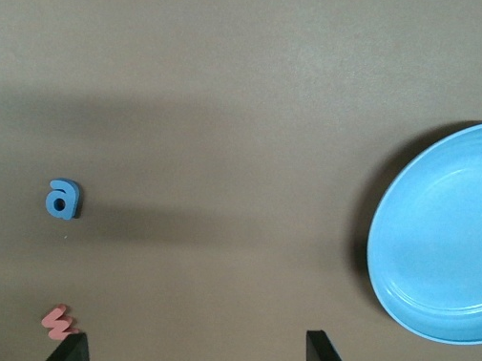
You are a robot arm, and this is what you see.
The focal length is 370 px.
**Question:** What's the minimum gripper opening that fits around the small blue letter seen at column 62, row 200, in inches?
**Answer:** Roughly 1.0 inches

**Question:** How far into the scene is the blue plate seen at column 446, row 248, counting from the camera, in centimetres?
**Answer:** Roughly 32.7 centimetres

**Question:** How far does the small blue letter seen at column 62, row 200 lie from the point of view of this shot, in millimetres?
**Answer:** Roughly 315 millimetres

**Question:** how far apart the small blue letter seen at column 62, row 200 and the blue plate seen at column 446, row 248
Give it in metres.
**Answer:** Roughly 0.339 metres

